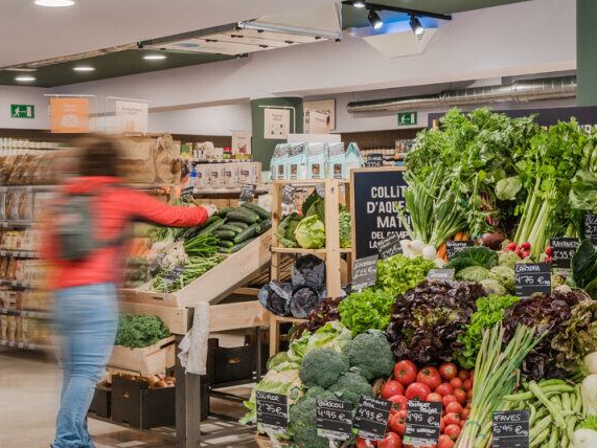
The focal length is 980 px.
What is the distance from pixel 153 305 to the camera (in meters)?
5.98

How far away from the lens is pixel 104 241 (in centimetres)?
513

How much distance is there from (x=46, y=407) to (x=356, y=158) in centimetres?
299

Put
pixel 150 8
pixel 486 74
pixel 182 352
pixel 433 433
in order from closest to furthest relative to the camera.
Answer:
pixel 433 433, pixel 182 352, pixel 150 8, pixel 486 74

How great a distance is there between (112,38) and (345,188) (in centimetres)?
312

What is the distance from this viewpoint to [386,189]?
17.3 feet

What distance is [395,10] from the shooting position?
10.4 m

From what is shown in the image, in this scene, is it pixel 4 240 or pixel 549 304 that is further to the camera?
pixel 4 240

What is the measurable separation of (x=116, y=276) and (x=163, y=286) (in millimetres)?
851

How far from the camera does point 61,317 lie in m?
5.19

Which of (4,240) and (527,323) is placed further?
(4,240)

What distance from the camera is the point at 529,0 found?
10.3 m

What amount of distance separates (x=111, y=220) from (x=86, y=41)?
3.87m

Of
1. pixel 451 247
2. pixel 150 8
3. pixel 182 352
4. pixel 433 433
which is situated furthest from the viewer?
pixel 150 8

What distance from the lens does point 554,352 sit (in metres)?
3.22

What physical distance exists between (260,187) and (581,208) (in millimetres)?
6575

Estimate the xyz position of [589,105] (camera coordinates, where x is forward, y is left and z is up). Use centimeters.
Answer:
(506, -147, 60)

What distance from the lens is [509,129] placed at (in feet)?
13.9

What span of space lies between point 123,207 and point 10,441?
2.09m

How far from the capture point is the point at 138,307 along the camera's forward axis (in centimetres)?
607

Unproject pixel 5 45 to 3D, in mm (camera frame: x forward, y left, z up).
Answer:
(8575, 2590, 1576)

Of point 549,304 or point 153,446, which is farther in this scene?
point 153,446

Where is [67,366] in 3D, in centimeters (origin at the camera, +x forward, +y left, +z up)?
(531, 127, -78)
